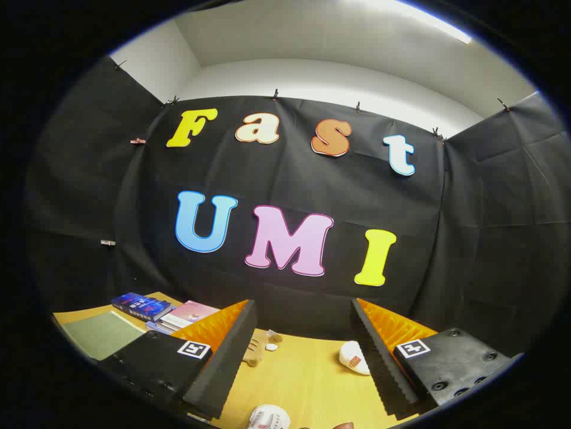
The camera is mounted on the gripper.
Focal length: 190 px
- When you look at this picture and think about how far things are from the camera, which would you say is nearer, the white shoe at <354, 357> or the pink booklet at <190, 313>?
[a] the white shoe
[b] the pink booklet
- a
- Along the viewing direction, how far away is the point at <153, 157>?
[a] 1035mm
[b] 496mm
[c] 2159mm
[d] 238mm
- a
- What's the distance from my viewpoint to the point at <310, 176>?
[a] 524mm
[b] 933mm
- b
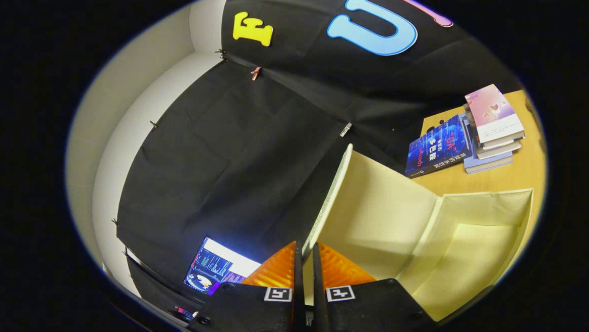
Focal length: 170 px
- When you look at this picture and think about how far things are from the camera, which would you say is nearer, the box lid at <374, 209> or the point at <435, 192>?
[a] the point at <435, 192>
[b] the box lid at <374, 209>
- b
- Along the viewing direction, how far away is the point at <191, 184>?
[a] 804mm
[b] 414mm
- a
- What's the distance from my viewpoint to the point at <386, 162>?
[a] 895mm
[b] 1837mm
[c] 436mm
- a
